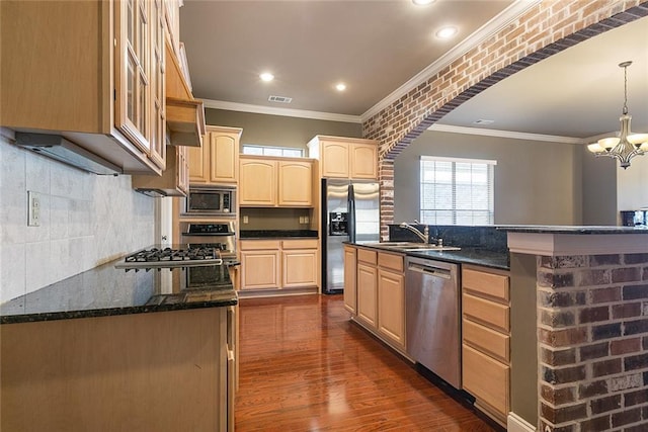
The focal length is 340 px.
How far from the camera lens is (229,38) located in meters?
3.47

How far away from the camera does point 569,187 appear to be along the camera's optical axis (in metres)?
7.38

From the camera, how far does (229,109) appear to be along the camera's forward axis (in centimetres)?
537

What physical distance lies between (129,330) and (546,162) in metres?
8.31

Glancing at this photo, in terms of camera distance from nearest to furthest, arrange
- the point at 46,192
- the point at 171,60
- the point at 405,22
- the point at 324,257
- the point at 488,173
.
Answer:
the point at 46,192, the point at 171,60, the point at 405,22, the point at 324,257, the point at 488,173

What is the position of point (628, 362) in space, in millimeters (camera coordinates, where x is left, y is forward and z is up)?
(-1496, 1678, -722)

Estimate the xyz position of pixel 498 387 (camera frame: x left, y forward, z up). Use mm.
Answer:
(-928, 1813, -915)

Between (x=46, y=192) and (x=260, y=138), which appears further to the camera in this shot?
(x=260, y=138)

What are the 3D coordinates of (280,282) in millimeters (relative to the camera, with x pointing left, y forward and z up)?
(638, 5062, -991)

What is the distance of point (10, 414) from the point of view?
3.22 ft

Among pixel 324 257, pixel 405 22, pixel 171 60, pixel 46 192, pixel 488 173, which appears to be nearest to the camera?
pixel 46 192

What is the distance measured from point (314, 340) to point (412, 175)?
4.11 m

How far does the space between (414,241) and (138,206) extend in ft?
8.82

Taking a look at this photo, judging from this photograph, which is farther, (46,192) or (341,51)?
(341,51)

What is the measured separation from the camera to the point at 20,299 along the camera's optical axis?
1.12 m

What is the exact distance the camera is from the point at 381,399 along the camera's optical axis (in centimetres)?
217

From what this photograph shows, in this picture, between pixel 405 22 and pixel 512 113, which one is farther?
pixel 512 113

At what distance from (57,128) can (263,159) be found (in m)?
4.26

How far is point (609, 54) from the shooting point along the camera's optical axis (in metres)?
3.71

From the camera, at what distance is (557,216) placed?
7.31 metres

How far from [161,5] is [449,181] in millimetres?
5909

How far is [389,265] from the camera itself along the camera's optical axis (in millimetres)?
2914

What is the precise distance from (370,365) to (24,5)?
2714mm
